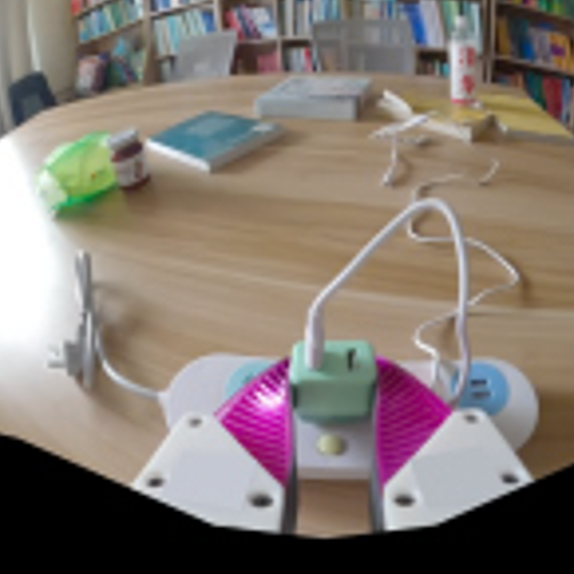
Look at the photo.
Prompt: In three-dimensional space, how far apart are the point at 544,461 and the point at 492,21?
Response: 79.1 in

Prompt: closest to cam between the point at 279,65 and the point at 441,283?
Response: the point at 441,283

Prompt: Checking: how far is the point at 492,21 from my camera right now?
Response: 45.9 in

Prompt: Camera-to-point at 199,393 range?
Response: 8.2 in

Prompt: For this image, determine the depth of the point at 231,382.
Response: 8.4 in

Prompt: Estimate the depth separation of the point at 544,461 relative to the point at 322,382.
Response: 1.3 in

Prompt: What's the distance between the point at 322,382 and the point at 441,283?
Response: 8.3 in

